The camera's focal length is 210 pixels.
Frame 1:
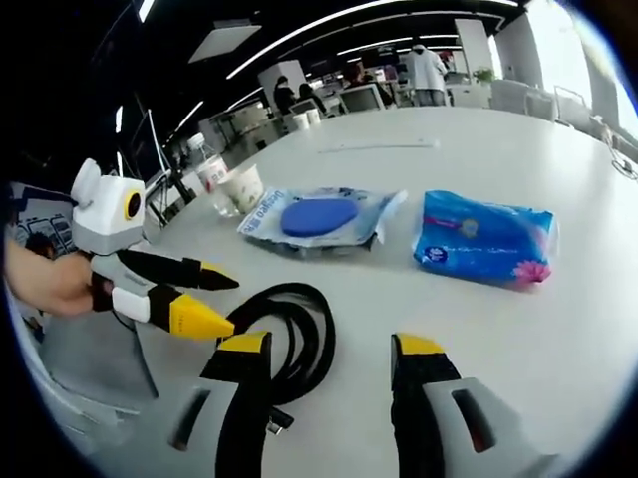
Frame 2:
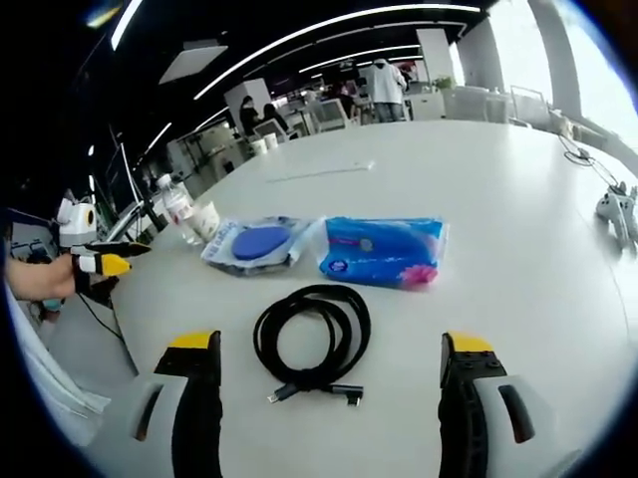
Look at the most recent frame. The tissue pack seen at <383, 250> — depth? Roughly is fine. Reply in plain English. Looks like 23 cm.
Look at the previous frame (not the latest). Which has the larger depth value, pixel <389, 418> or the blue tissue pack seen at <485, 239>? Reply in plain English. The more distant is the blue tissue pack seen at <485, 239>.
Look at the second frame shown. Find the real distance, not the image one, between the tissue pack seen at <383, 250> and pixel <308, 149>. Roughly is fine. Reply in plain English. roughly 68 cm
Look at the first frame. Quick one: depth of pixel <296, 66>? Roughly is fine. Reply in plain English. I'd say 400 cm.
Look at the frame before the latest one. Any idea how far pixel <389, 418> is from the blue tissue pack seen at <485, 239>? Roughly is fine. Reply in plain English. Looks like 16 cm.
